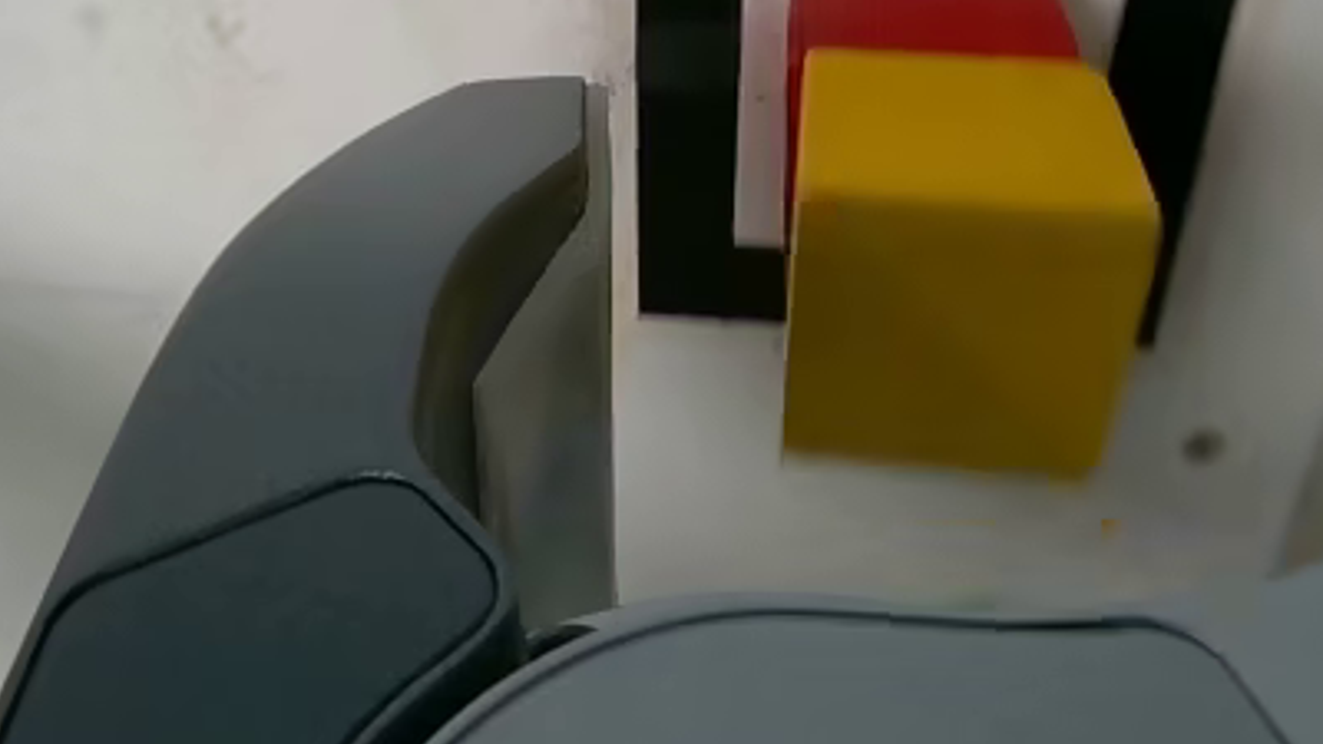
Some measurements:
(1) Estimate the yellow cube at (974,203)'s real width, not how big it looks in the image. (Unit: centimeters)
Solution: Maybe 4.0 centimeters.
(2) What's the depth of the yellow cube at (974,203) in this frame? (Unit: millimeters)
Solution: 145 millimeters or so.
